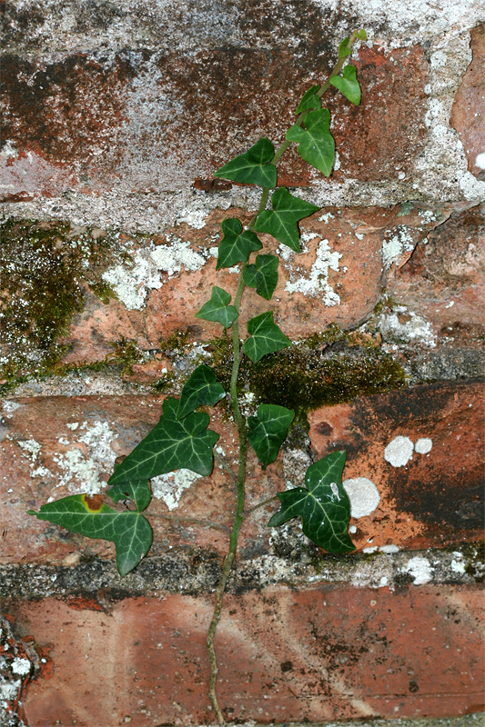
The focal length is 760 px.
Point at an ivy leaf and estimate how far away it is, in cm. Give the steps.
Location: (102, 526)
Opposite edges: (29, 510), (149, 546)
Span in the image = sqrt((149 - 29)^2 + (546 - 510)^2) = 125 px
Actual span ≈ 5.2 cm
Depth = focal length * actual span / span in the image = 760 * 5.2 / 125 = 31.6 cm
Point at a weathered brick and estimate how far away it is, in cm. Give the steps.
Location: (298, 293)
Opposite edges: (72, 323), (451, 211)
Span in the image = sqrt((451 - 72)^2 + (323 - 211)^2) = 395 px
Actual span ≈ 16.5 cm
Depth = focal length * actual span / span in the image = 760 * 16.5 / 395 = 31.7 cm
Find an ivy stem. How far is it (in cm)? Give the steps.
Location: (239, 424)
Opposite edges: (217, 719), (354, 32)
Span in the image = sqrt((354 - 217)^2 + (719 - 32)^2) = 701 px
Actual span ≈ 29.4 cm
Depth = focal length * actual span / span in the image = 760 * 29.4 / 701 = 31.9 cm
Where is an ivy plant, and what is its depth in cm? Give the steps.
Location: (204, 384)
Opposite edges: (220, 722), (351, 35)
Span in the image = sqrt((351 - 220)^2 + (722 - 35)^2) = 699 px
Actual span ≈ 28.6 cm
Depth = focal length * actual span / span in the image = 760 * 28.6 / 699 = 31.1 cm
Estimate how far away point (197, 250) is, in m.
0.315
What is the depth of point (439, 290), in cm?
31.9
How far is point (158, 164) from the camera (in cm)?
30.7
